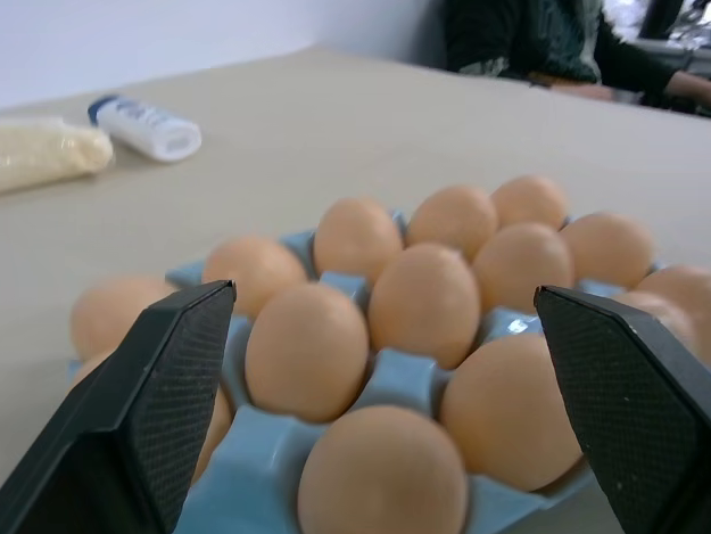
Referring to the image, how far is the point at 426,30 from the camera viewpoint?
2.988ft

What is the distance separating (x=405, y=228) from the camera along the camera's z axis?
196mm

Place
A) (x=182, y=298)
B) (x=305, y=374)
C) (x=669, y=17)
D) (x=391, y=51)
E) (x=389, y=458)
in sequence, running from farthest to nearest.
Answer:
(x=669, y=17) → (x=391, y=51) → (x=305, y=374) → (x=389, y=458) → (x=182, y=298)

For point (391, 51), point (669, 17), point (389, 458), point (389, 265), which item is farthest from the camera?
point (669, 17)

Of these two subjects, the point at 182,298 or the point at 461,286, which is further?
the point at 461,286

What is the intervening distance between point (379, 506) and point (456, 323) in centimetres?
6.0

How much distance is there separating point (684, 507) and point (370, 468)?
0.206 feet

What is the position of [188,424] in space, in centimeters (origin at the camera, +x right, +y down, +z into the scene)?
(-2.8, 2.6, 7.3)

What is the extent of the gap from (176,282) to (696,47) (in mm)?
1368

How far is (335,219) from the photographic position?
0.182 meters

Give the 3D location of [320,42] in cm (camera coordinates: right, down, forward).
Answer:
(-6.1, -38.9, 77.4)

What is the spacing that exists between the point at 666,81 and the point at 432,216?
1215mm

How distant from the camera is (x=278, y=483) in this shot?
110 millimetres

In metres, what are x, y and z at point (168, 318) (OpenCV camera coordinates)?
(-0.031, 0.008, 0.073)

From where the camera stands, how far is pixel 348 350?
0.435 feet

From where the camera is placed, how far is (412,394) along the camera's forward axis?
4.96 inches

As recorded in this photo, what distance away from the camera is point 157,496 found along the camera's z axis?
0.207ft

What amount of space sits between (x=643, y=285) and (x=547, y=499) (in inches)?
3.74

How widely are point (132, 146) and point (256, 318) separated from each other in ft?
1.032

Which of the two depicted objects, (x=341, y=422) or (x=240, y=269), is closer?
(x=341, y=422)

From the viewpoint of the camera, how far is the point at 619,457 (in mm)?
71

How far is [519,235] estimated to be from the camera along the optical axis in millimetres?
162

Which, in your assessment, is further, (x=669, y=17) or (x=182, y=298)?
(x=669, y=17)
